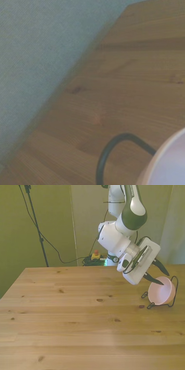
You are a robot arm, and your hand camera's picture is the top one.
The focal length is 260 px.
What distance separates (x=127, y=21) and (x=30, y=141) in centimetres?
33.3

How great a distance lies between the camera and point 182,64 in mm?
380

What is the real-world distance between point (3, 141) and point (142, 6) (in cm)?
43.0

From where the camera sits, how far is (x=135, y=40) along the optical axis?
20.11 inches

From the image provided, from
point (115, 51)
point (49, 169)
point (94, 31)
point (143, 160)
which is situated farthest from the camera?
point (94, 31)

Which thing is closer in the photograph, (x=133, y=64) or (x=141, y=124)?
(x=141, y=124)

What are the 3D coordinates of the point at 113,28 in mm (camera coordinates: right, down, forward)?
(49, -149, 610)

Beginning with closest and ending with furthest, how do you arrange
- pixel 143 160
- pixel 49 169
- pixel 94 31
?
pixel 143 160 < pixel 49 169 < pixel 94 31

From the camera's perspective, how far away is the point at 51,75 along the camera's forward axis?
630 millimetres

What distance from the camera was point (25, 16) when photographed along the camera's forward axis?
0.575 metres

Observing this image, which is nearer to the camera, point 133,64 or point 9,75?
point 133,64

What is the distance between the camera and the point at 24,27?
57.5cm

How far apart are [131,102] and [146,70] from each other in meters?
0.066

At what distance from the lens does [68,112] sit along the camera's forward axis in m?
0.485

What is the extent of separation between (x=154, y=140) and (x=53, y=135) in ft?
0.674

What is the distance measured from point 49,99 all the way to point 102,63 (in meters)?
0.179

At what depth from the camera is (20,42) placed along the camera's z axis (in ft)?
1.886

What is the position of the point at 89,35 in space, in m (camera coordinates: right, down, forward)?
(-0.008, -0.151, 0.690)

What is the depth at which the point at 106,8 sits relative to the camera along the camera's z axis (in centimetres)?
71.7

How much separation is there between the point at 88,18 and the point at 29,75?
0.222 m

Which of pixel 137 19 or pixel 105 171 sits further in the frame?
pixel 137 19

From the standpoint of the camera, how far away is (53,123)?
49.4 centimetres

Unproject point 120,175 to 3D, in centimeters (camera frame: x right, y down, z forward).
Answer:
(3.4, 10.0, 31.7)
